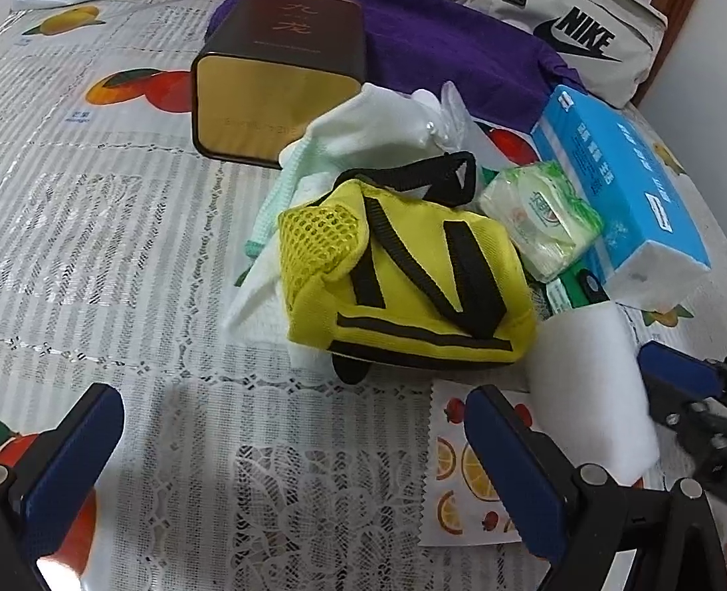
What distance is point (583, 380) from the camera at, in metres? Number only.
0.153
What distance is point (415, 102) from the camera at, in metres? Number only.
0.154
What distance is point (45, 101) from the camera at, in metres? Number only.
0.184
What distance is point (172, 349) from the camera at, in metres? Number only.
0.136
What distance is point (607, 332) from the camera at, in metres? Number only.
0.156
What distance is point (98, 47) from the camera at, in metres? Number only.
0.227
